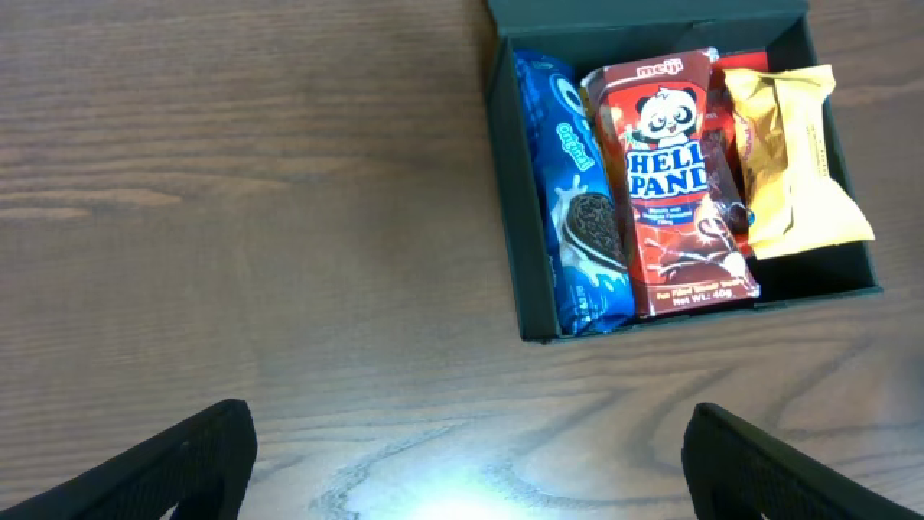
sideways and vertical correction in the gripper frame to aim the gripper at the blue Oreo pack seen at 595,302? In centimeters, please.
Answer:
Move the gripper 7 cm to the right and 5 cm down.
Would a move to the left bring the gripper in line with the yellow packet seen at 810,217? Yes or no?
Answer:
No.
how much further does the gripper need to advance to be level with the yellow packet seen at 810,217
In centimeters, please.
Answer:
18 cm or so.
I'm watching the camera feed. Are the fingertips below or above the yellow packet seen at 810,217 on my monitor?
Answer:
In the image, the fingertips are below the yellow packet seen at 810,217.
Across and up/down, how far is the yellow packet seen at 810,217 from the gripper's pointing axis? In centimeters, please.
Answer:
To center the yellow packet seen at 810,217 on the tool axis, the gripper moves 20 cm to the right and 2 cm down.
